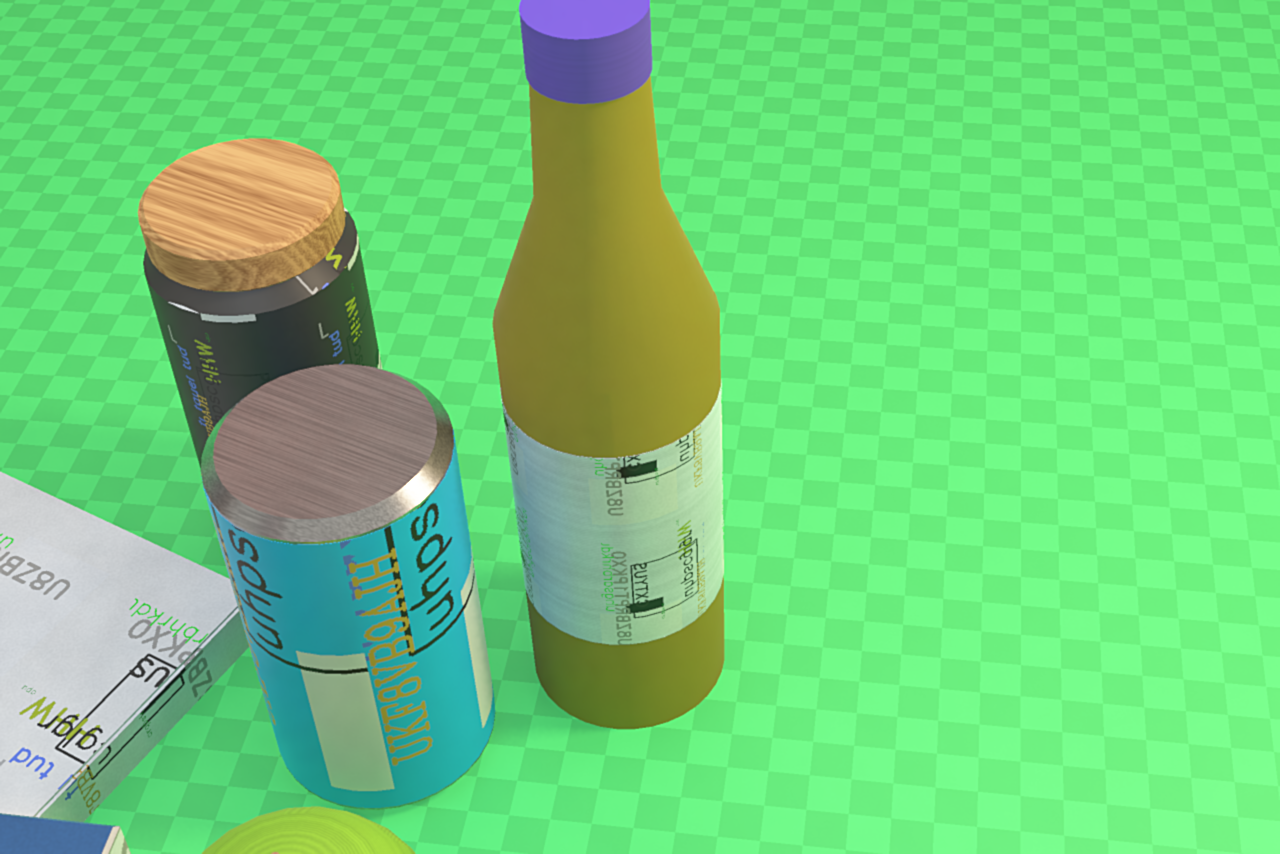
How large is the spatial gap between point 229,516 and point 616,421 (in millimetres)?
100

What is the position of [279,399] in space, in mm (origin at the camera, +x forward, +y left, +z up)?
(492, 96, 7)

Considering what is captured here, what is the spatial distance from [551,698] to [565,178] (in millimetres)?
193

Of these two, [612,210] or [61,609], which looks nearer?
[612,210]

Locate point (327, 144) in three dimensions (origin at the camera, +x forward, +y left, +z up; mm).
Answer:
(791, 134, 121)

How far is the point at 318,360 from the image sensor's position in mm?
544

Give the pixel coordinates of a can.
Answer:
[355,581]

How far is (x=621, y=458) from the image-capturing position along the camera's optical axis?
481 mm

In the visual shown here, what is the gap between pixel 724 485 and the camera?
63.3cm

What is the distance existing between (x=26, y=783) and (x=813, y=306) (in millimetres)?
330

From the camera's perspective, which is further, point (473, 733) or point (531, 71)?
point (473, 733)

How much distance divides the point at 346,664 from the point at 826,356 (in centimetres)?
25.4

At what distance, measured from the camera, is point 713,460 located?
50.6cm

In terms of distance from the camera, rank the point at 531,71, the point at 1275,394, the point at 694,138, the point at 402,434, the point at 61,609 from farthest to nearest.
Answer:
the point at 694,138
the point at 1275,394
the point at 61,609
the point at 402,434
the point at 531,71

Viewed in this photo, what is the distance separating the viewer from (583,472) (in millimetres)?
485

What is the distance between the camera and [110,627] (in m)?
0.573

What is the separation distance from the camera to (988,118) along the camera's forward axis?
0.785 metres

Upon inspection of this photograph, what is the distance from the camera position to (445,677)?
0.513 meters
